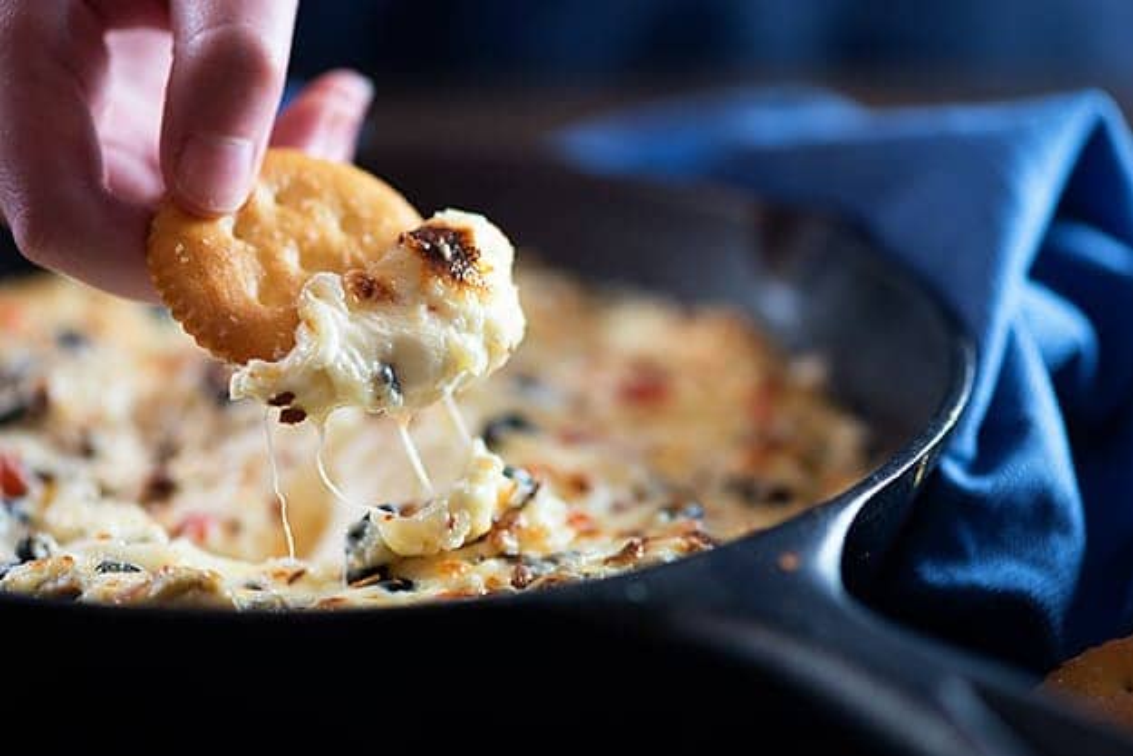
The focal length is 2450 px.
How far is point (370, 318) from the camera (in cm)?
40.8
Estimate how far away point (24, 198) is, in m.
0.421
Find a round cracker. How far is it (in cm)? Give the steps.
Pixel: (271, 251)
Endpoints: (169, 305), (387, 185)
Size in the image = √((387 − 169)² + (305 − 185)²) = 249 px
Real size ≈ 4.3 cm
Distance from the camera = focal length × real size ÷ size in the image = 2450 × 4.3 ÷ 249 = 42.3 cm
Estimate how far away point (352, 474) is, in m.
0.509
